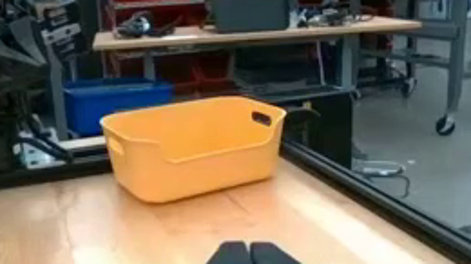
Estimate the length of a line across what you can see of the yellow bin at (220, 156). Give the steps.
Real size ≈ 19.5 cm
Edges: (111, 162), (279, 135)
Apparent size = √((279 − 111)² + (162 − 135)²) = 170 px
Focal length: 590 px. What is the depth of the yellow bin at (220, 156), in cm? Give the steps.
Distance = focal length × real size / apparent size = 590 × 19.5 / 170 = 67.7 cm
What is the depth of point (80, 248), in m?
0.555
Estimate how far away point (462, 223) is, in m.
2.478
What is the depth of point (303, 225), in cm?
57.9
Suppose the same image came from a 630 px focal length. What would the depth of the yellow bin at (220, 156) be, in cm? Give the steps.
Distance = focal length × real size / apparent size = 630 × 19.5 / 170 = 72.3 cm
